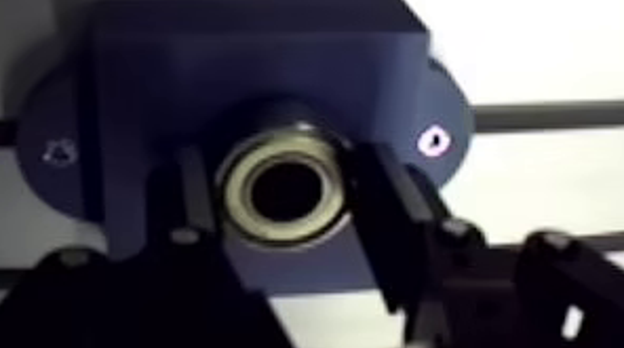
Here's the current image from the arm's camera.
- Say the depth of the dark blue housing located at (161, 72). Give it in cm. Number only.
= 17.0
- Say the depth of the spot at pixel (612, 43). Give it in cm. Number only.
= 22.1
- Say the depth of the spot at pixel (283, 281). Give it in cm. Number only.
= 20.2
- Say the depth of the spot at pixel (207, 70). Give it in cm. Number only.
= 17.2
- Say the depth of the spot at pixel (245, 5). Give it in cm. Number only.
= 18.3
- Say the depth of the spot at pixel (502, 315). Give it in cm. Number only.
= 11.4
